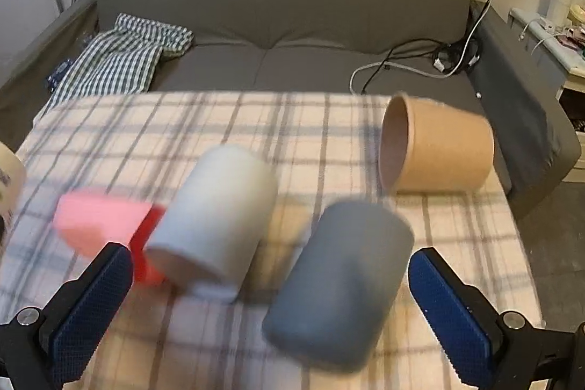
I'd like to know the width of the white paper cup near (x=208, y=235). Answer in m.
Approximately 0.065 meters.
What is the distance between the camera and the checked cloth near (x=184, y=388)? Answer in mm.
178 millimeters or so.
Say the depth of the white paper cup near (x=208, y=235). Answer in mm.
It's 195 millimeters away.
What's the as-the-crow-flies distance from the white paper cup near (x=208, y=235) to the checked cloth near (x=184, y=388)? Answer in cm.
Around 11.3 centimeters.
